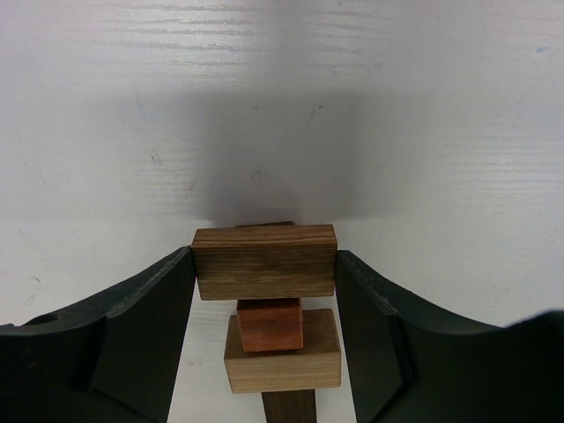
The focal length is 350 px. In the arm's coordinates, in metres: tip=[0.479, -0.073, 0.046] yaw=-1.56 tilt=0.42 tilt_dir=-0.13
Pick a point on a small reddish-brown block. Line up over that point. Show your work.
Small reddish-brown block: at (269, 322)
Where the gripper would land: (265, 256)
Offset right in the picture ≈ 0.001 m
Offset up in the picture ≈ -0.033 m
Picture right, in the arm's axes = (cos(yaw), sin(yaw)) = (cos(-1.56), sin(-1.56)) = (0.011, -1.000)
Picture up, in the arm's axes = (-sin(yaw), cos(yaw)) = (1.000, 0.011)
Move = offset right · picture right + offset up · picture up = 0.001 · (0.011, -1.000) + (-0.033) · (1.000, 0.011) = (-0.033, -0.001) m
New position = tip + move = (0.479, -0.073) + (-0.033, -0.001) = (0.446, -0.074) m
Distance to move = √((-0.033)² + (-0.001)²) = 0.033 m
Lined up already (within 0.02 m)? 0.033 ≥ 0.02, so no
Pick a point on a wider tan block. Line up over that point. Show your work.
Wider tan block: at (245, 262)
Where the gripper would land: (265, 256)
Offset right in the picture ≈ -0.009 m
Offset up in the picture ≈ 0.001 m
Picture right, in the arm's axes = (cos(yaw), sin(yaw)) = (cos(-1.56), sin(-1.56)) = (0.011, -1.000)
Picture up, in the arm's axes = (-sin(yaw), cos(yaw)) = (1.000, 0.011)
Move = offset right · picture right + offset up · picture up = -0.009 · (0.011, -1.000) + 0.001 · (1.000, 0.011) = (0.001, 0.009) m
New position = tip + move = (0.479, -0.073) + (0.001, 0.009) = (0.480, -0.064) m
Distance to move = √(0.001² + 0.009²) = 0.009 m
Lined up already (within 0.02 m)? 0.009 < 0.02, so yes
